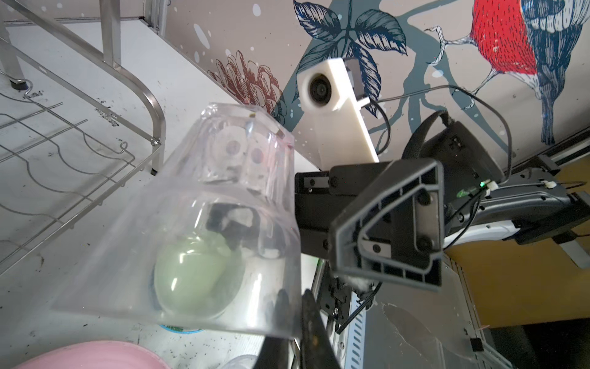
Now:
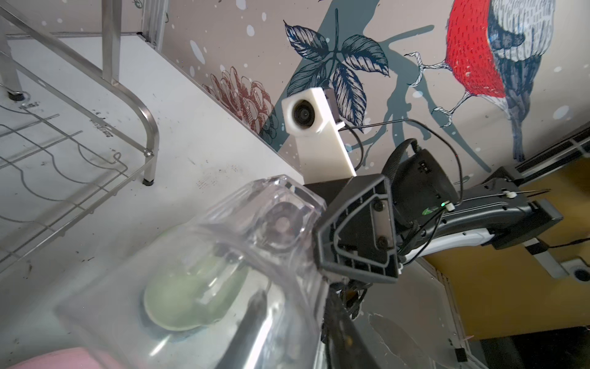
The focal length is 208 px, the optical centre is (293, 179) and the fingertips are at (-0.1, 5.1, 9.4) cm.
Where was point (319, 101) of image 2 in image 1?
[337, 74]
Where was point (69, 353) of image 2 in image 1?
[83, 347]
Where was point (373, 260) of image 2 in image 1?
[410, 264]
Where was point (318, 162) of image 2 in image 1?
[336, 143]
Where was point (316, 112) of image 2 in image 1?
[333, 87]
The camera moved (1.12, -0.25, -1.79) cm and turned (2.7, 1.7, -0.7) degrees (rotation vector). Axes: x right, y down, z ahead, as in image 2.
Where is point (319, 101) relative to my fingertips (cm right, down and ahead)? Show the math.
Match in image 1: (337, 74)
Lens distortion: small
Without the rotation = (337, 74) rotated by (-2.7, -1.7, 0.7) degrees = (331, 87)
Parallax in y = 87 − 101 = -14 px
Pixels from centre = 87 − 179 = -92 px
Depth = (focal length × move down − pixels from centre × move ahead) ÷ parallax = (208 × (-0.25) − (-92) × (-1.79)) ÷ (-14) = (-52 − 164.68) ÷ (-14) = -216.68 ÷ (-14) = 15.5 cm
Right of the camera ≈ 1.9 cm
Down from the camera ≈ -5.5 cm
Offset = (right, down, depth) − fingertips = (1.9, -5.5, 15.5) − (-0.1, 5.1, 9.4) = (2.0, -10.6, 6.1) cm
Would the fingertips close on that exact spot? no
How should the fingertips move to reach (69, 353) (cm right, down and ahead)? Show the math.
Match in image 1: (83, 347)
Lens distortion: small
Without the rotation = (83, 347) rotated by (-2.7, -1.7, 0.7) degrees = (59, 367)
Parallax in y = 367 − 353 = 14 px
Pixels from centre = 367 − 179 = 188 px
Depth = (focal length × move down − pixels from centre × move ahead) ÷ parallax = (208 × (-0.25) − 188 × (-1.79)) ÷ 14 = (-52 − (-336.52)) ÷ 14 = 284.52 ÷ 14 = 20.3 cm
Right of the camera ≈ -22.0 cm
Down from the camera ≈ 15.9 cm
Offset = (right, down, depth) − fingertips = (-22.0, 15.9, 20.3) − (-0.1, 5.1, 9.4) = (-21.9, 10.8, 10.9) cm
Would the fingertips close on that exact spot? no
